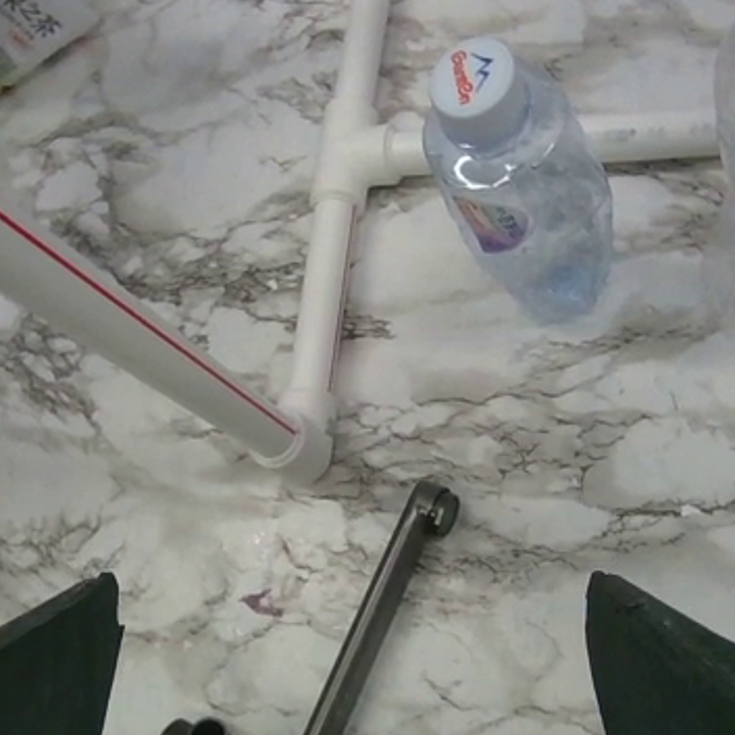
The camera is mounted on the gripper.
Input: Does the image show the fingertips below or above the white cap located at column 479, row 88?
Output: The fingertips appear below the white cap located at column 479, row 88 in the image.
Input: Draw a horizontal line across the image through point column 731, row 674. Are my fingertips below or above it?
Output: The fingertips appear above point column 731, row 674 in the image.
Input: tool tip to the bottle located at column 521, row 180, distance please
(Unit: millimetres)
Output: 212 millimetres, roughly.
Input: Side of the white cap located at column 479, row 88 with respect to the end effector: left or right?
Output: That's right.
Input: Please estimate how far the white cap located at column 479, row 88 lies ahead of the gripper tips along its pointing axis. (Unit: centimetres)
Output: 20.3 centimetres or so.
